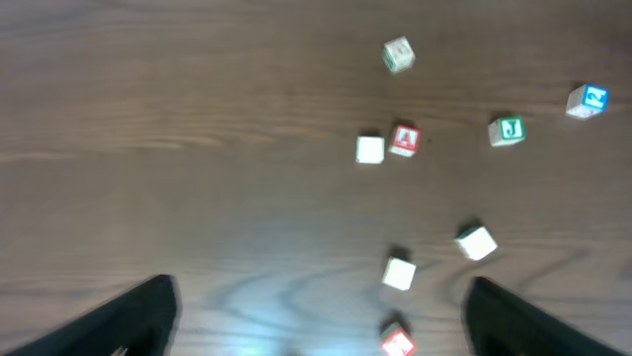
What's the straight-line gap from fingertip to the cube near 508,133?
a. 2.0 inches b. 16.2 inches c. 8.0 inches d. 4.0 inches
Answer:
b. 16.2 inches
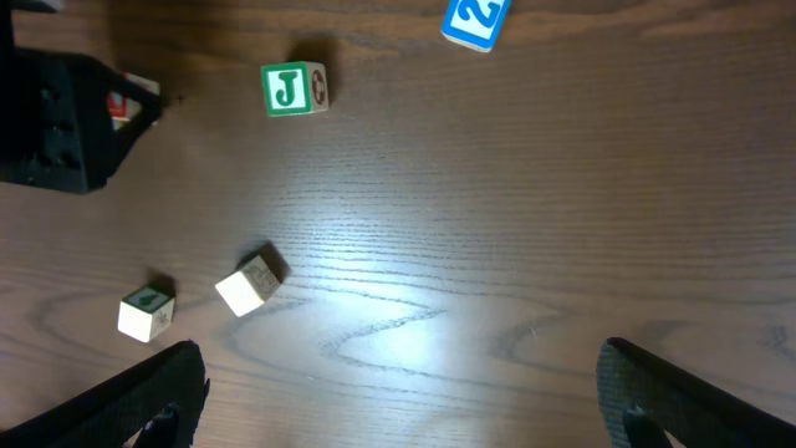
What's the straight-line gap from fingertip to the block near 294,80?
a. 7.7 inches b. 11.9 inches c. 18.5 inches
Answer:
a. 7.7 inches
